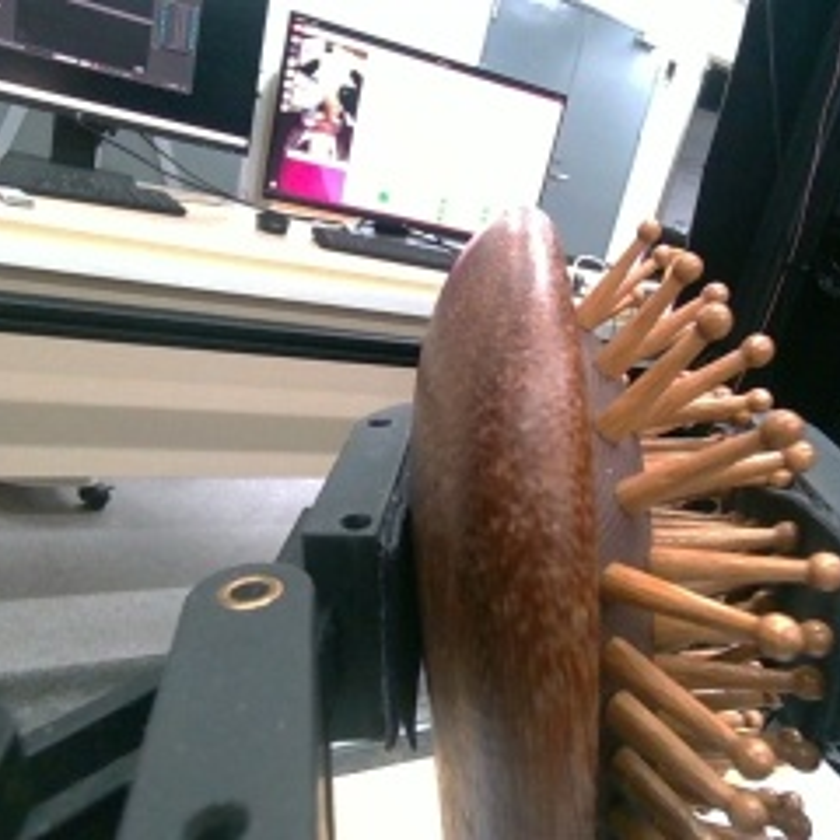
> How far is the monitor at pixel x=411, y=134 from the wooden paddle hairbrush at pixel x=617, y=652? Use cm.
Approximately 164.6cm.
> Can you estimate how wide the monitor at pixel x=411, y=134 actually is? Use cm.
About 36.0cm across.
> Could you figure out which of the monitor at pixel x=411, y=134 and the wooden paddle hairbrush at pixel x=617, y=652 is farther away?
I'd go with the monitor.
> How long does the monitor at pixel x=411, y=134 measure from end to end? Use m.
It's 0.605m long.
